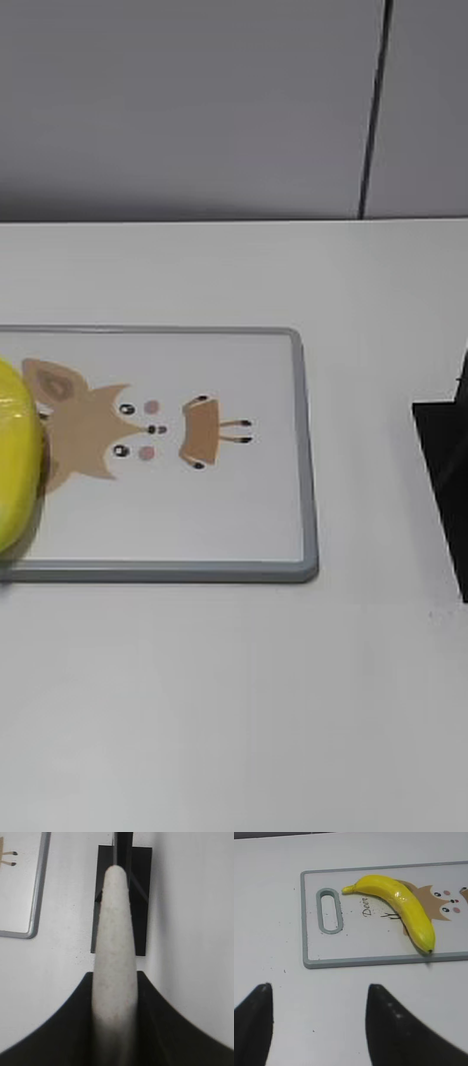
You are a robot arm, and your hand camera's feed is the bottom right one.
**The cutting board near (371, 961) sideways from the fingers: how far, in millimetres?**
Right: 78 millimetres.

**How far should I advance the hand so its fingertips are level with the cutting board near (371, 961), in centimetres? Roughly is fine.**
Around 26 centimetres.

